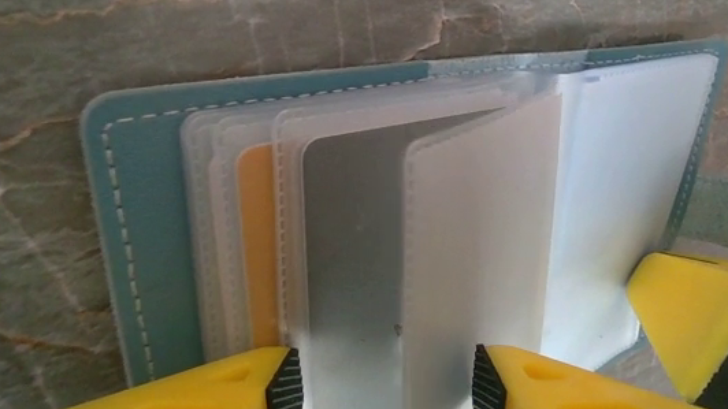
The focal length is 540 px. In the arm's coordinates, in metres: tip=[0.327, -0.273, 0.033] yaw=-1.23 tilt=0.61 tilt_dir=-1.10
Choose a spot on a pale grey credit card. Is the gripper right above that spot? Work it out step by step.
Pale grey credit card: pixel (352, 170)
Going straight down, the gripper lands at: (359, 344)
Offset right in the image: about 0.001 m
Offset up in the image: about 0.034 m
Image right, in the arm's axes = (cos(yaw), sin(yaw)) = (cos(-1.23), sin(-1.23)) = (0.334, -0.942)
Image up, in the arm's axes = (-sin(yaw), cos(yaw)) = (0.942, 0.334)
Move = offset right * image right + offset up * image up = 0.001 * (0.334, -0.942) + 0.034 * (0.942, 0.334) = (0.032, 0.010) m
Target = tip + move = (0.327, -0.273) + (0.032, 0.010) = (0.359, -0.263) m
Distance to move = sqrt(0.032^2 + 0.010^2) = 0.034 m
Lined up (within 0.02 m)? 0.034 >= 0.02, so no
